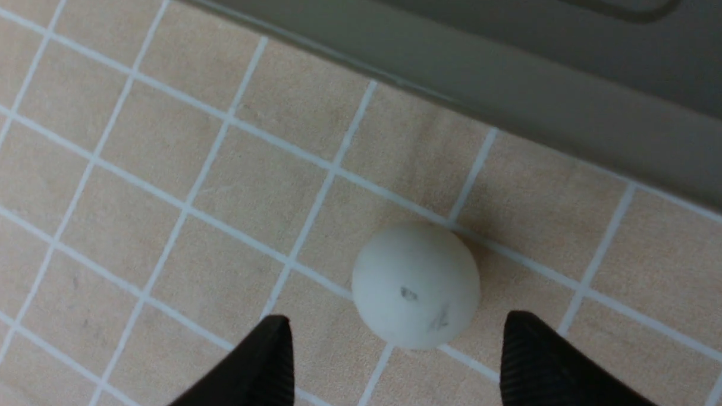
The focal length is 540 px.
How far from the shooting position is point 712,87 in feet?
0.55

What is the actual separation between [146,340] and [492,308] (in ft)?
0.44

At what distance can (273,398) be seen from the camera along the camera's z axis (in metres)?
0.10

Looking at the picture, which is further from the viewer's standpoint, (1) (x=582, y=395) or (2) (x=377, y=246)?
(2) (x=377, y=246)

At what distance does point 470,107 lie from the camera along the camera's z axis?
0.10 metres

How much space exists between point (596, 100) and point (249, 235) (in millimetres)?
143

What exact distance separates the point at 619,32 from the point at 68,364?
239mm

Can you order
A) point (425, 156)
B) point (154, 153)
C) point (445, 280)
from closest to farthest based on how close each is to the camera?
point (445, 280)
point (425, 156)
point (154, 153)

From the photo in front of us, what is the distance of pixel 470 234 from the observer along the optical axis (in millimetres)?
184

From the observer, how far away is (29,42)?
0.791 ft

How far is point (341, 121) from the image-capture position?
20.1cm

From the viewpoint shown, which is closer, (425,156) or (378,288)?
(378,288)

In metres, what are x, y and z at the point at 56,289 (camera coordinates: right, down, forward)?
(-0.124, 0.035, 0.225)

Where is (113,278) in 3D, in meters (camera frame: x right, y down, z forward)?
(-0.098, 0.030, 0.218)

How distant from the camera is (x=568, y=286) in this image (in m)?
0.17

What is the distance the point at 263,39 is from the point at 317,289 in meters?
0.10

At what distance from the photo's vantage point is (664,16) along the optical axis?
0.571 ft

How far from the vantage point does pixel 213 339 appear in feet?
0.67

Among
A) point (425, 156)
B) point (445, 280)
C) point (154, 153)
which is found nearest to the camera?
point (445, 280)

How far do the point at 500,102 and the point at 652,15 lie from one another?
11.1 cm

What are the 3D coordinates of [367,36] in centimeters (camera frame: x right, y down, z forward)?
(0.1, -3.3, 10.7)

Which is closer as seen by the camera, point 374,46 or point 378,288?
point 374,46

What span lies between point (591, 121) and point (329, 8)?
55 millimetres
